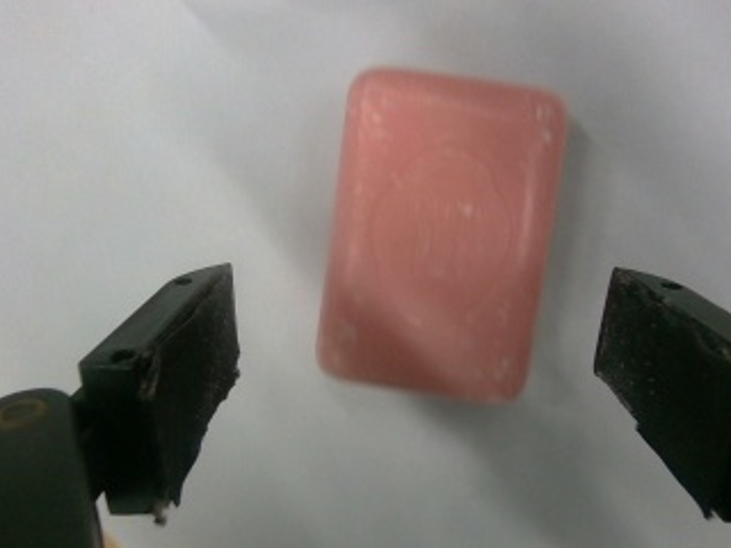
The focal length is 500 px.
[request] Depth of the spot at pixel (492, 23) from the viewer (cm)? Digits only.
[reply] 13.9
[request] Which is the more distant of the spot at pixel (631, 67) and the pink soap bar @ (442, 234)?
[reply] spot at pixel (631, 67)
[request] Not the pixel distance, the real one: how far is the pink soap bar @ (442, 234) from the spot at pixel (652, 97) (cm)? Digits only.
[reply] 7.7
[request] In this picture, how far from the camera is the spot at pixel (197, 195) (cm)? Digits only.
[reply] 15.1
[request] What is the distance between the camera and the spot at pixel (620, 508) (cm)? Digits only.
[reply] 14.9
